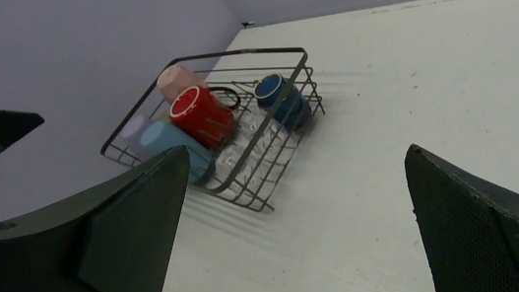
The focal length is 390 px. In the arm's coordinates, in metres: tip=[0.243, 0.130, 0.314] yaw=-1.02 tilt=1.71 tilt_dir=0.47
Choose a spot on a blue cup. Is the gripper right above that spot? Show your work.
Blue cup: at (293, 112)
Going straight down, the gripper lands: below the image
Error right in the image ≈ -0.156 m
Error up in the image ≈ 0.321 m
Image right, in the arm's axes = (cos(yaw), sin(yaw)) = (cos(-1.02), sin(-1.02)) = (0.523, -0.852)
Image up, in the arm's axes = (-sin(yaw), cos(yaw)) = (0.852, 0.523)
Move = error right * image right + error up * image up = -0.156 * (0.523, -0.852) + 0.321 * (0.852, 0.523) = (0.192, 0.301) m
New position = tip + move = (0.243, 0.130) + (0.192, 0.301) = (0.435, 0.431) m
Distance to move = sqrt(0.192^2 + 0.301^2) = 0.357 m
Lined up (within 0.02 m)? 0.357 >= 0.02, so no
